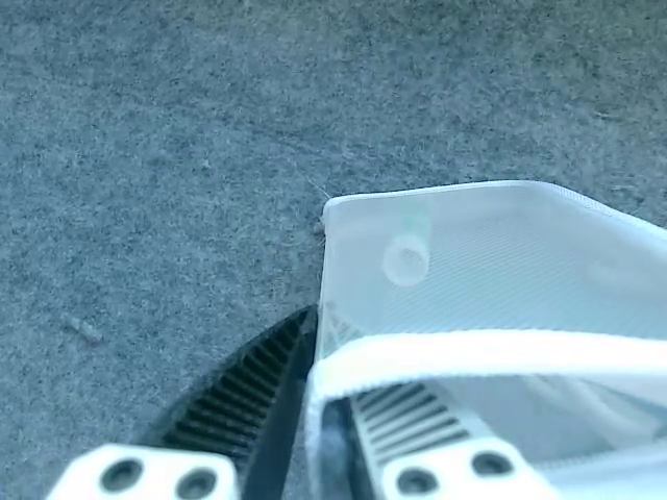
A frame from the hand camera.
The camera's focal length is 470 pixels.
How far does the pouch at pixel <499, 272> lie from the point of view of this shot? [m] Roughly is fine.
I'd say 0.25 meters.

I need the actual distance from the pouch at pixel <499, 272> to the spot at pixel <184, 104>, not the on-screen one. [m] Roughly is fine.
Around 0.20 meters, point to point.

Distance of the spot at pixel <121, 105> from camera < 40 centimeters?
Yes.

